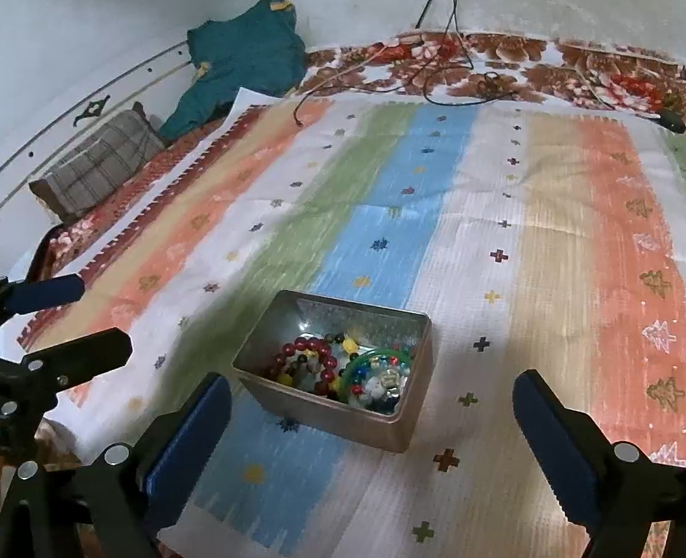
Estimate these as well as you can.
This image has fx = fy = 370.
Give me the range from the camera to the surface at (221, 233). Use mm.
539 mm
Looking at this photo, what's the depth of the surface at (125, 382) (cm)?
37.5 cm
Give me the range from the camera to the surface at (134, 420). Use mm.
334 mm
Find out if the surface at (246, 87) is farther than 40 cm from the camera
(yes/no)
yes
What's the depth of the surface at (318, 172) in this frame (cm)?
60.1 cm
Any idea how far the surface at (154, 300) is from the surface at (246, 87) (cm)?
71.8 cm
